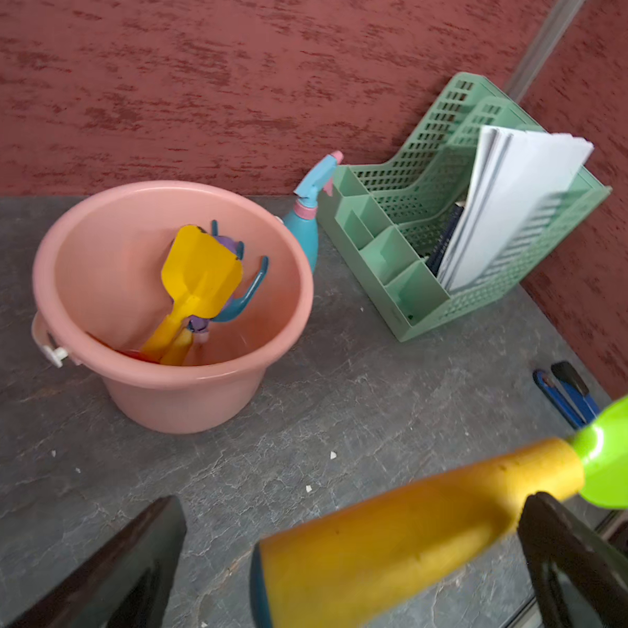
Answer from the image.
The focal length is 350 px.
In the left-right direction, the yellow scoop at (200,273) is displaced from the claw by 0.15 m to the left.
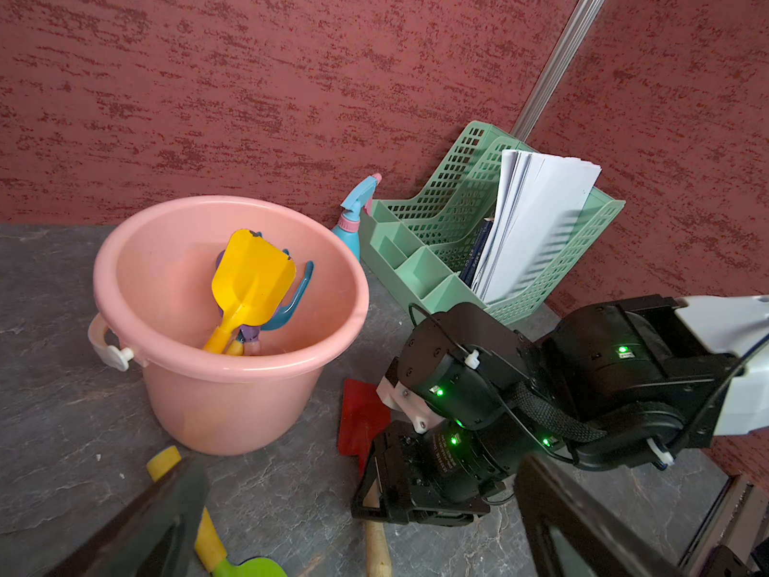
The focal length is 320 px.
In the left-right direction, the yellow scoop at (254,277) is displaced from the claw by 0.11 m to the left.
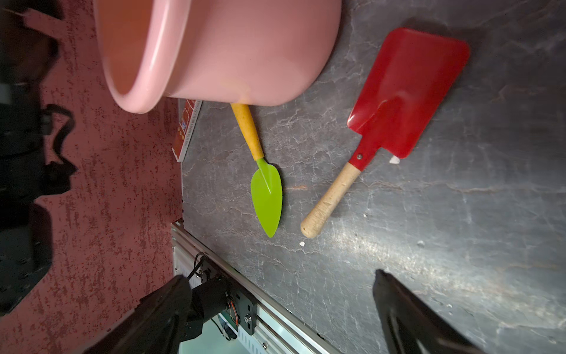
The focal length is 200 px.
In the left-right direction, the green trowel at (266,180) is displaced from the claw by 0.02 m to the left.
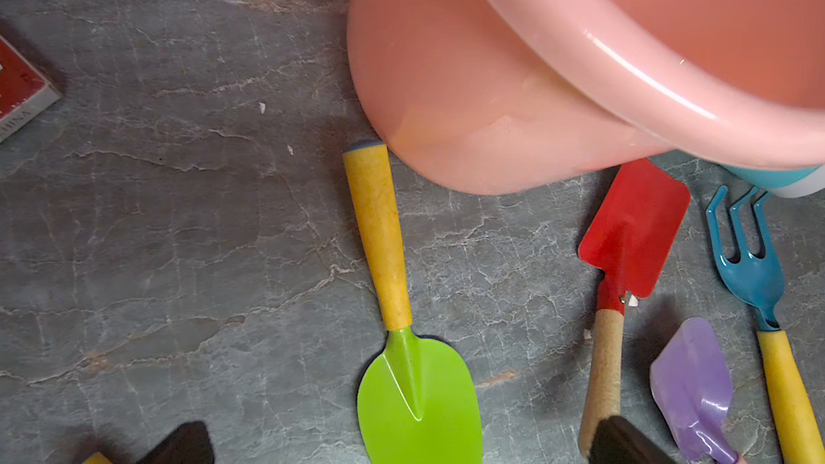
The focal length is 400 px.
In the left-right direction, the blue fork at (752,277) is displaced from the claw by 0.29 m to the right.
